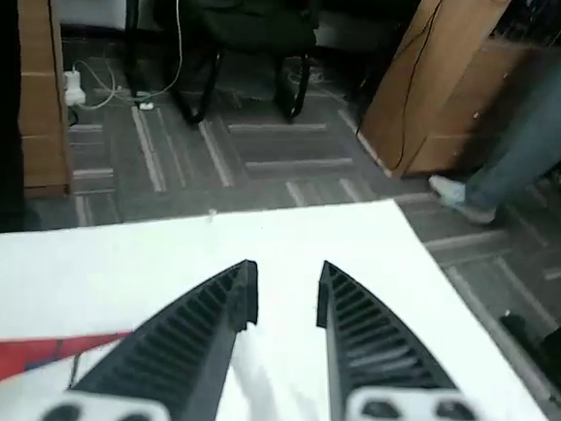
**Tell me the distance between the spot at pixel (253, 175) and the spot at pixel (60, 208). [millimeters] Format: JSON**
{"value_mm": 628}

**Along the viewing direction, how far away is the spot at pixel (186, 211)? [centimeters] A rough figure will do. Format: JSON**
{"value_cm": 136}

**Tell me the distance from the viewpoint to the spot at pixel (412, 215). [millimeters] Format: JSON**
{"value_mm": 1684}

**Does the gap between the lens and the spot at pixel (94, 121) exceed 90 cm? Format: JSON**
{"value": true}

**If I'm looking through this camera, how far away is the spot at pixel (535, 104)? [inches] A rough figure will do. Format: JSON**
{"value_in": 58}

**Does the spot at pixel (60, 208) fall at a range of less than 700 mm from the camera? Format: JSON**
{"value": false}

